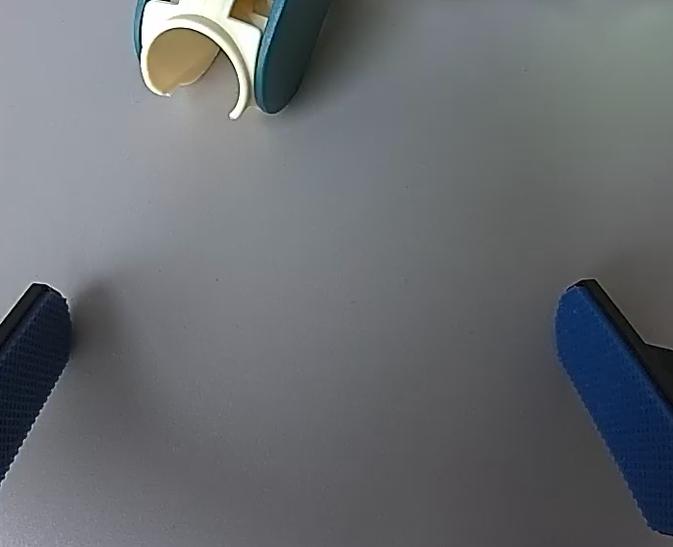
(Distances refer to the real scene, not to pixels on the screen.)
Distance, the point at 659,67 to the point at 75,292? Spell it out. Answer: one hundred seventy-five millimetres
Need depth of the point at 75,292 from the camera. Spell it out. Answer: one hundred twenty-seven millimetres
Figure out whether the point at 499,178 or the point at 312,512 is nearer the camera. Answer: the point at 312,512
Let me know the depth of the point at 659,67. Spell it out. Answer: one hundred fifty-eight millimetres
